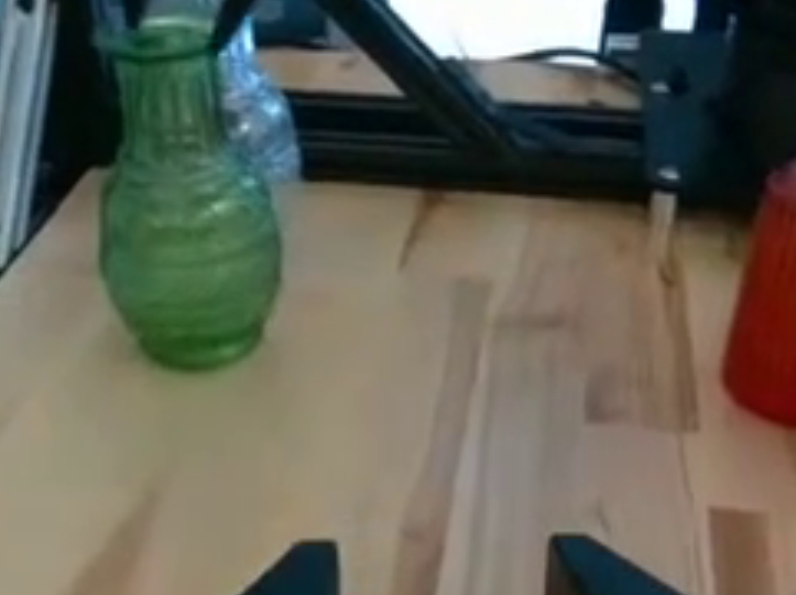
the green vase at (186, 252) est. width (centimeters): 6.4
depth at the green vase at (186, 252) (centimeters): 40.9
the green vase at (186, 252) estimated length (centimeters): 13.4
